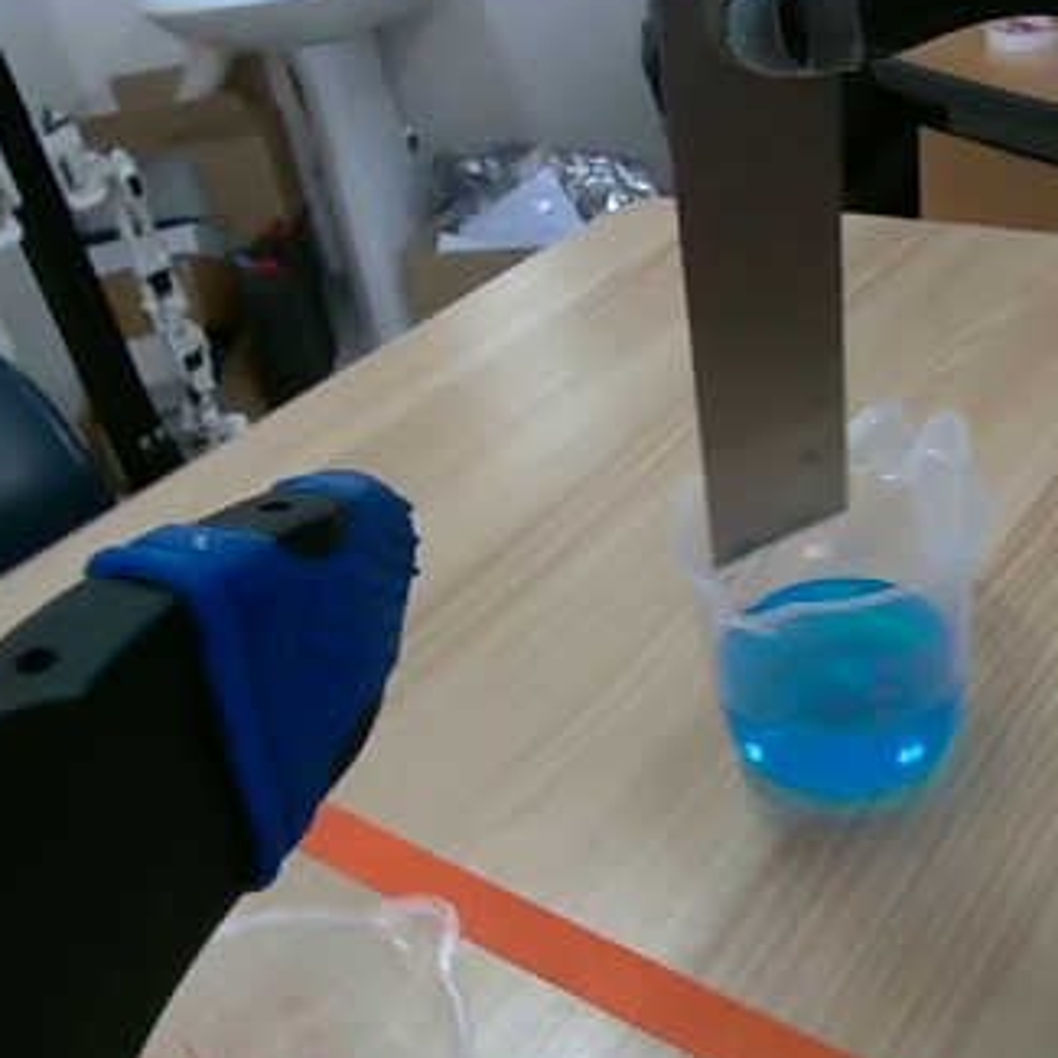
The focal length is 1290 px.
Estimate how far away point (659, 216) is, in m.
0.86
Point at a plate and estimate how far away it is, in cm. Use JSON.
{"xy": [756, 271], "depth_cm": 30.0}
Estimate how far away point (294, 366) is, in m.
2.39
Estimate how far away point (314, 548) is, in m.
0.11
